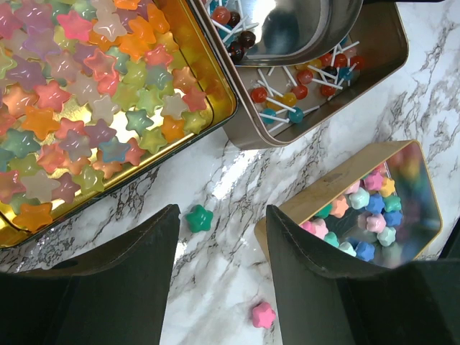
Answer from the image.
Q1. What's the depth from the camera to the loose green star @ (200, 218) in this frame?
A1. 233mm

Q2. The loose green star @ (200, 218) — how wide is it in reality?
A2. 22mm

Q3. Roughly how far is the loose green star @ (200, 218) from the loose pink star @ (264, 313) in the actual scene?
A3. 112mm

